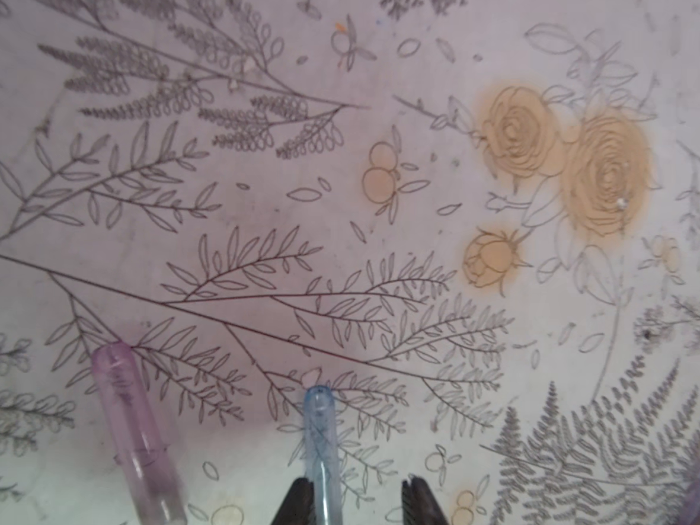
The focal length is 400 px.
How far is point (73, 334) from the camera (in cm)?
9.4
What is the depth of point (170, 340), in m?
0.101
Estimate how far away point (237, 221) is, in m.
0.103
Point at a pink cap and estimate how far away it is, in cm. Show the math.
Position in the image: (134, 439)
Edges: (116, 451), (161, 437)
Span in the image = sqrt((161 - 116)^2 + (451 - 437)^2) = 47 px
True span ≈ 1.1 cm
Depth = focal length * true span / span in the image = 400 * 1.1 / 47 = 9.4 cm
